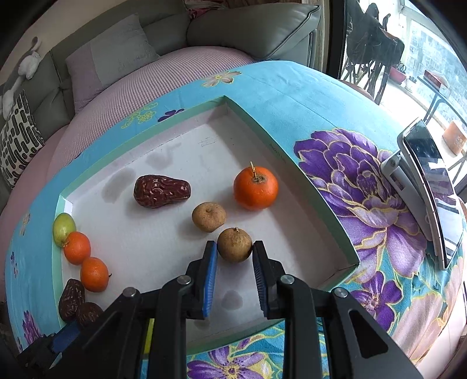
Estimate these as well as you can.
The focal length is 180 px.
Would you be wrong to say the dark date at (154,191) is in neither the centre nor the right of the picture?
no
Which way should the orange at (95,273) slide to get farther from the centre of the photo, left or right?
left
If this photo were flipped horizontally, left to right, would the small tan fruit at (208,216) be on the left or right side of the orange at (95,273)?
left
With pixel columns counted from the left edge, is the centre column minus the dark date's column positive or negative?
positive
